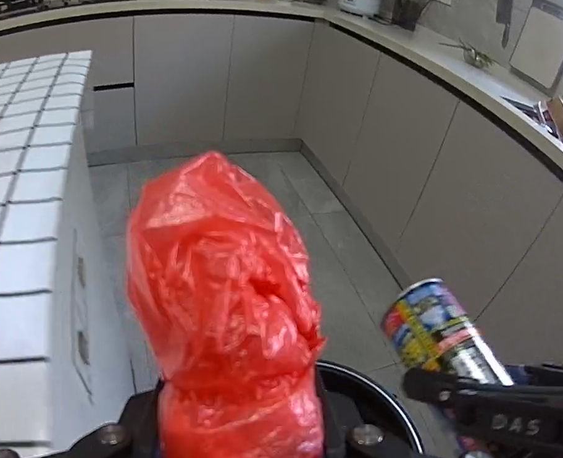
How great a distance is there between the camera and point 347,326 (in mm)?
1255

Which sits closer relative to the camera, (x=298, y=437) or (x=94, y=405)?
(x=298, y=437)

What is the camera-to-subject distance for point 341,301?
133.3 centimetres

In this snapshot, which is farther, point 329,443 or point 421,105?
point 421,105

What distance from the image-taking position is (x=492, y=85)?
108.2cm

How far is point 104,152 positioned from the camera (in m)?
1.683

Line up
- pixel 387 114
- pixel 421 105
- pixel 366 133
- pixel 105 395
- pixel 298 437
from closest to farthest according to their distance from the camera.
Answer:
pixel 298 437
pixel 105 395
pixel 421 105
pixel 387 114
pixel 366 133

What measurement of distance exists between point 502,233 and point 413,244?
413mm

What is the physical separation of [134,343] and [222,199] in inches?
43.88

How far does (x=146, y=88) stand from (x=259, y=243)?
1.709 meters

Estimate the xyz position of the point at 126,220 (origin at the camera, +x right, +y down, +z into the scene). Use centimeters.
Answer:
(-63.1, -4.1, 145.6)

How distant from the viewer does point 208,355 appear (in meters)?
0.073

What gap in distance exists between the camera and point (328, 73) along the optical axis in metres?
1.639

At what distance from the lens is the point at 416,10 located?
1704 millimetres

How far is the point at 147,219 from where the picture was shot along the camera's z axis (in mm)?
84

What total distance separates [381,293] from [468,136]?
67.7 cm

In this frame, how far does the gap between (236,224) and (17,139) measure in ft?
0.899

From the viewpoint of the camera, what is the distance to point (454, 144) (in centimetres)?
107.4

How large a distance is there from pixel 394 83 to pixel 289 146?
34.14 inches

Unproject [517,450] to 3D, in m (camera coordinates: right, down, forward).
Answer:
(0.107, 0.091, 0.120)

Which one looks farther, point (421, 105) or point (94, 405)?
point (421, 105)

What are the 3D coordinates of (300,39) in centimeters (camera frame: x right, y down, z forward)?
(11.3, -90.3, 164.8)

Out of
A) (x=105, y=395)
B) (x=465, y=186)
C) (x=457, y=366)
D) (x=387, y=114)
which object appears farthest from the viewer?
(x=387, y=114)
